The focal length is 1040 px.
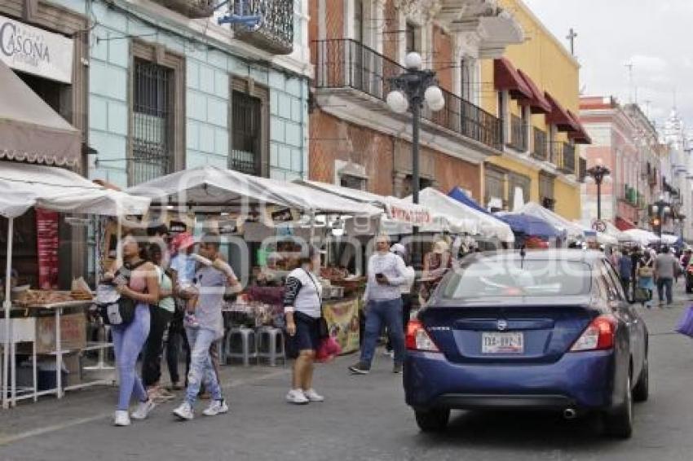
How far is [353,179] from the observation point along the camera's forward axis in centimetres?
2206

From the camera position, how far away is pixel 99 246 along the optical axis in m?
13.6

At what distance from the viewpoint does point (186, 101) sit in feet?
52.0

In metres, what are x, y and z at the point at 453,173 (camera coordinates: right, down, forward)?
(2.98, -1.60, 29.02)

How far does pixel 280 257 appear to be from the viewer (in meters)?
14.6

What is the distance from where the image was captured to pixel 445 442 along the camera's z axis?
7824mm

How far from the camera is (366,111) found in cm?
2183

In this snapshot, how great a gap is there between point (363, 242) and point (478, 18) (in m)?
9.92

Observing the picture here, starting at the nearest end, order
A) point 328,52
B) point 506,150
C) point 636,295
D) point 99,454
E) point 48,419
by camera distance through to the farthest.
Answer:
point 99,454 < point 48,419 < point 636,295 < point 328,52 < point 506,150

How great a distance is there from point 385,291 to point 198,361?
151 inches

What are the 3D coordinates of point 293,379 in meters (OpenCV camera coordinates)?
(-0.50, 1.40, 9.74)

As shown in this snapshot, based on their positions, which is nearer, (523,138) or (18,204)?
(18,204)

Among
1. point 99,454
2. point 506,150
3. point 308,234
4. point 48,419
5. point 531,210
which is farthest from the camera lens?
point 506,150

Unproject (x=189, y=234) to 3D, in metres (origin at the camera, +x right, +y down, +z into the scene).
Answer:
(-2.07, 0.05, 13.75)

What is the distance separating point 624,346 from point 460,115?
790 inches

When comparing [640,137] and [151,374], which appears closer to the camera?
[151,374]

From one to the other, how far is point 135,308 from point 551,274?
3406mm

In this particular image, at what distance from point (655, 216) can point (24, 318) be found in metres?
48.6

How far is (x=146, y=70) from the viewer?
599 inches

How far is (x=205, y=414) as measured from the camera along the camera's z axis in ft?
29.7

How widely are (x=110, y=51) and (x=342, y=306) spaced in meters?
4.68

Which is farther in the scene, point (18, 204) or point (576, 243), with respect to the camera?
point (576, 243)

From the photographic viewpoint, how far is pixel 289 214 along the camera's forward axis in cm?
1538
